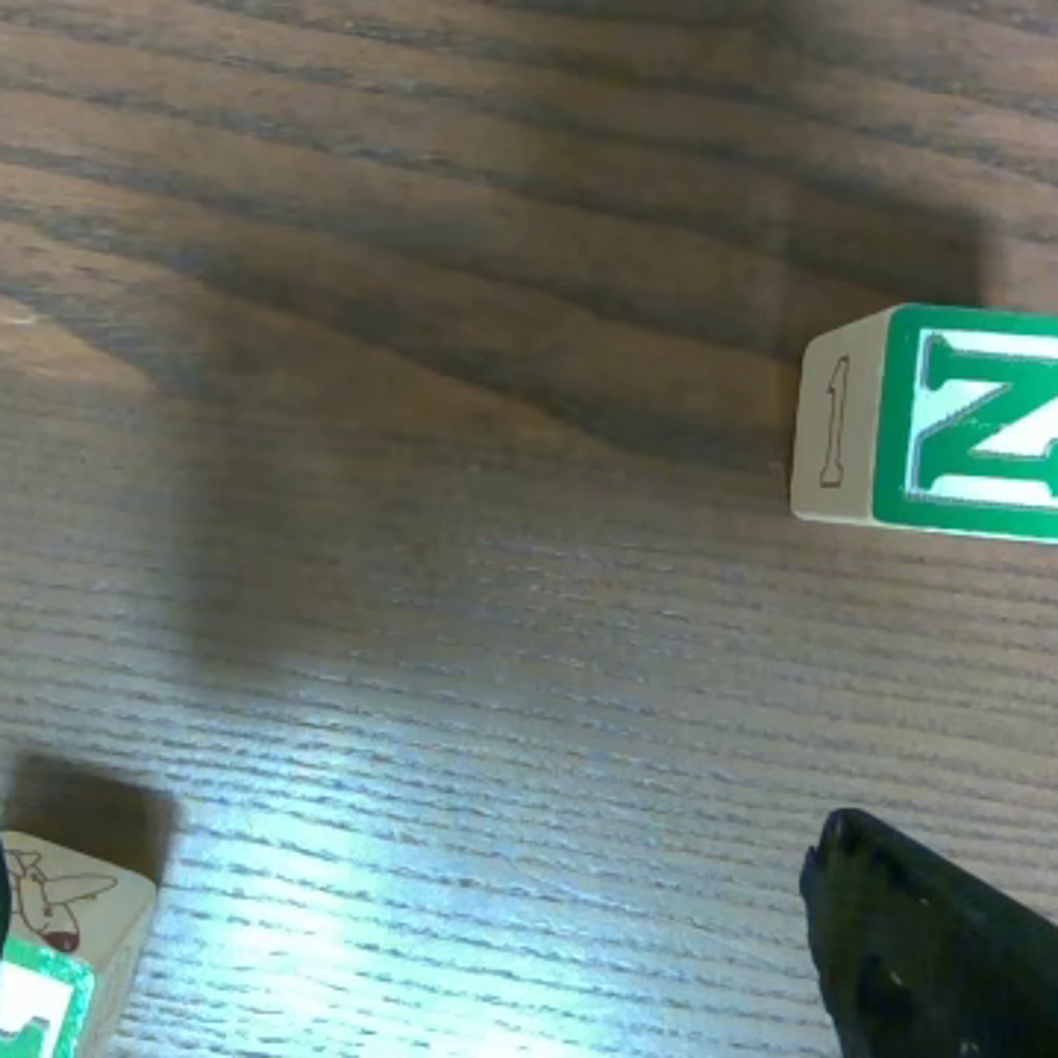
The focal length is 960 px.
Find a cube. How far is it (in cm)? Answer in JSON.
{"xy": [950, 407], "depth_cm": 12.4}
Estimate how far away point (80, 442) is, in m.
0.161
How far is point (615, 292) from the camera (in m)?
0.155
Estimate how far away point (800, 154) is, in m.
0.153
